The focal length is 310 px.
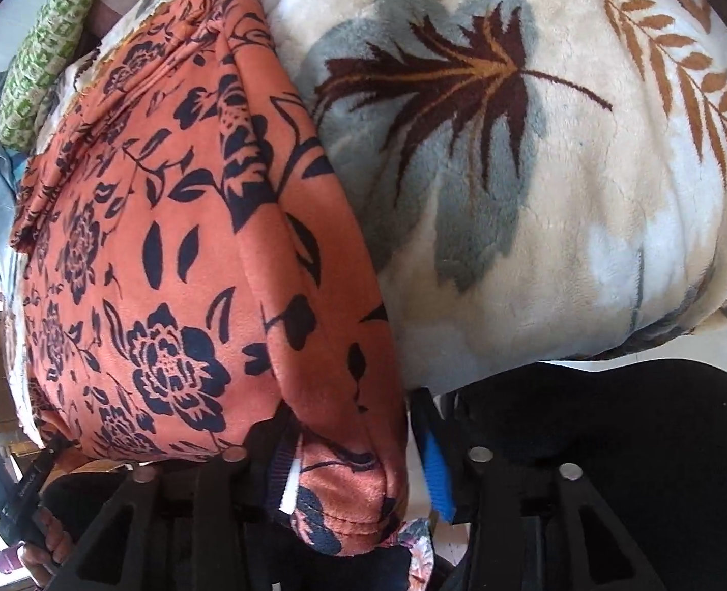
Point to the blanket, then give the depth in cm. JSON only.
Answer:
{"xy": [551, 181], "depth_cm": 8.7}

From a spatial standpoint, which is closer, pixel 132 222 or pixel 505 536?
pixel 505 536

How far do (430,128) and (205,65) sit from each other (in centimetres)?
14.3

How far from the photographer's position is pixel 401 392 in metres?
0.105

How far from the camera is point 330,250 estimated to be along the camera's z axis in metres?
0.096

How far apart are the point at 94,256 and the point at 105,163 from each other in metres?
0.071

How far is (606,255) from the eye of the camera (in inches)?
3.36

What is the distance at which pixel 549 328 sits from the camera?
0.328ft

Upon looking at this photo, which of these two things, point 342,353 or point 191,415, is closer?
point 342,353

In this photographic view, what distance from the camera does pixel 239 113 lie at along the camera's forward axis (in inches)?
3.69

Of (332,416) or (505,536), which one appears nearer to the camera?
(505,536)

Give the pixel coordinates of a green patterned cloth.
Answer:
(53, 38)

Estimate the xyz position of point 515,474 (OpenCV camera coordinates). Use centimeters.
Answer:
(4.1, 4.7, 6.6)

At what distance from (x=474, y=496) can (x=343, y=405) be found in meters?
0.049

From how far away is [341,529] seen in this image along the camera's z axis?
0.302 feet

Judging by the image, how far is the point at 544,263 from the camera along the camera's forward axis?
92 mm

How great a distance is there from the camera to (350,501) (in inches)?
3.68

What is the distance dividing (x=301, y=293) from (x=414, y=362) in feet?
0.163

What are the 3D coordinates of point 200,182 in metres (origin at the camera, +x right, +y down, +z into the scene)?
(-0.072, -0.051, 0.119)
